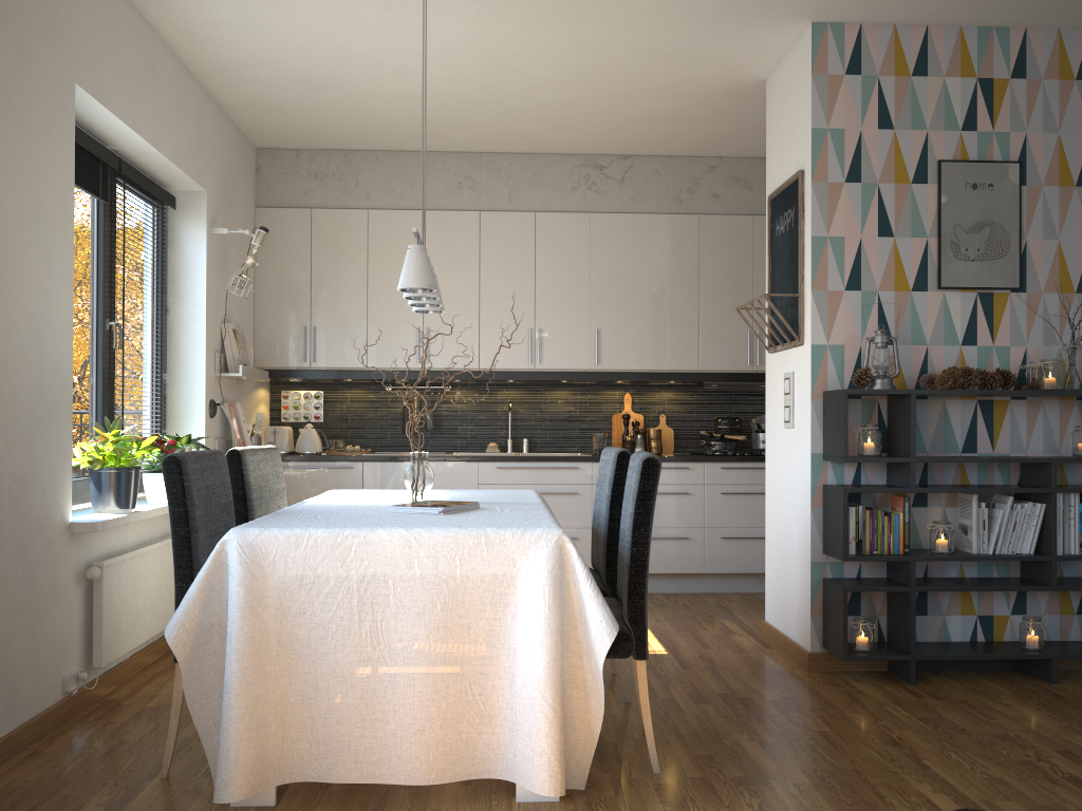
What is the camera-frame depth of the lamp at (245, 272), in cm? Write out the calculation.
Edge pixels: (242, 229), (242, 298)
Actual span across the view ≈ 36.9 cm
Apparent span = 298 - 229 = 69 px
Focal length ≈ 940 px
Depth = focal length × actual span / apparent span = 940 × 36.9 / 69 = 502.7 cm
